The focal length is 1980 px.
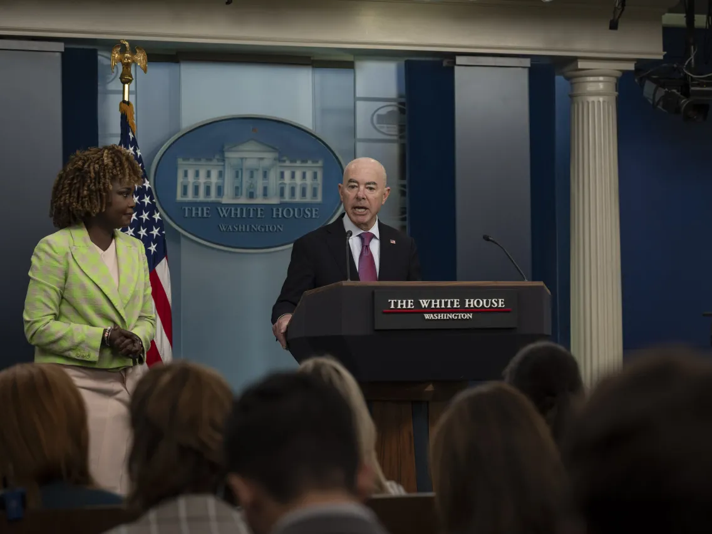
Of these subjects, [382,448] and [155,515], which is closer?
[155,515]

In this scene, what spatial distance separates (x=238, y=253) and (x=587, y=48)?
246 centimetres

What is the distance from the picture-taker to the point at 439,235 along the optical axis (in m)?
12.0

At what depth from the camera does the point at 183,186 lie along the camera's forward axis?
11.9 meters

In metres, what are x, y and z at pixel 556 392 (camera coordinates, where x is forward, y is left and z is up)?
(4.60, -0.46, -0.29)

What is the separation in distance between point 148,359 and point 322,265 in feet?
6.32

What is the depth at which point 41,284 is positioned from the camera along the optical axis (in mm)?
7060

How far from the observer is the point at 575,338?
40.3 feet

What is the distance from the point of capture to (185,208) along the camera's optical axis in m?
11.9

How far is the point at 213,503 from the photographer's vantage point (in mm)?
2929

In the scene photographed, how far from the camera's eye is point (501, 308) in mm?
6075

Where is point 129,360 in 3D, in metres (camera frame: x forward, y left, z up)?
(7.20, 0.82, -0.34)

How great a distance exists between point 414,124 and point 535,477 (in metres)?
9.35

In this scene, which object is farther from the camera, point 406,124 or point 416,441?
point 406,124

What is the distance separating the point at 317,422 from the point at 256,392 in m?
0.16

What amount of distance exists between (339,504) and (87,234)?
531 centimetres

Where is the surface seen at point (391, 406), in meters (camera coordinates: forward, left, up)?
(6.14, -0.11, -0.43)

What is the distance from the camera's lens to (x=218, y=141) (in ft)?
39.6

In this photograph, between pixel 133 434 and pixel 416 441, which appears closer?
pixel 133 434

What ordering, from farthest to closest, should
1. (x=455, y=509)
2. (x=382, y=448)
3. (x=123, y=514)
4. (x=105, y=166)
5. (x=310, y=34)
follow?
(x=310, y=34)
(x=105, y=166)
(x=382, y=448)
(x=123, y=514)
(x=455, y=509)

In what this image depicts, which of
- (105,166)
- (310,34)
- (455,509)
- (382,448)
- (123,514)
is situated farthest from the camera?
(310,34)

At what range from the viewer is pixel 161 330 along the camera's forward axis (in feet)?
32.5

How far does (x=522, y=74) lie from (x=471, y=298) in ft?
19.4
